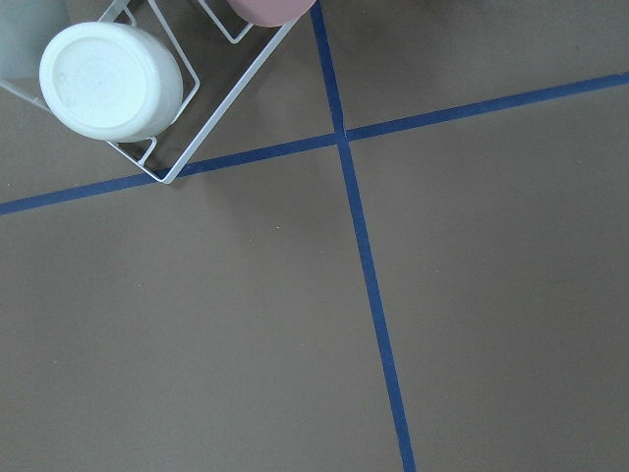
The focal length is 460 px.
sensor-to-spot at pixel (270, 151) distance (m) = 0.385
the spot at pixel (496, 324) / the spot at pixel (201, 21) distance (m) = 0.355
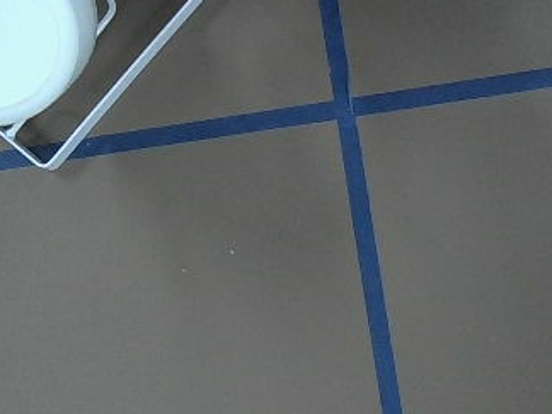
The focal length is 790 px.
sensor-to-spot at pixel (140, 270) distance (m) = 0.400
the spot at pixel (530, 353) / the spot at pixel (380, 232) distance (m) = 0.095
